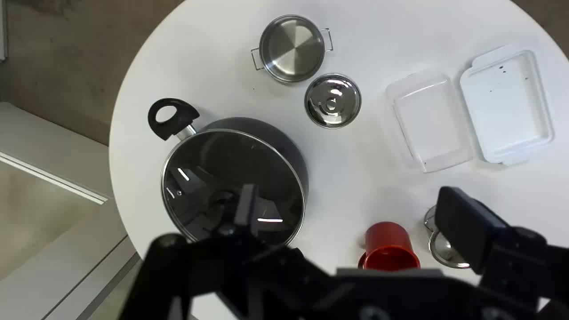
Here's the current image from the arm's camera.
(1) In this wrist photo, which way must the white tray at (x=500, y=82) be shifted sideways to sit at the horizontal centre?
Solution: left
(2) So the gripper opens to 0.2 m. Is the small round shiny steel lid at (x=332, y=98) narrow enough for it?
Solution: yep
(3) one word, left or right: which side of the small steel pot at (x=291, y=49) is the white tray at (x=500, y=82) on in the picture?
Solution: right
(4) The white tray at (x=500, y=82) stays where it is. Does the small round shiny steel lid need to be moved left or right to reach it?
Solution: right
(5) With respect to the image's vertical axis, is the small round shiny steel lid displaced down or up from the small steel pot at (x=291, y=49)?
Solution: down
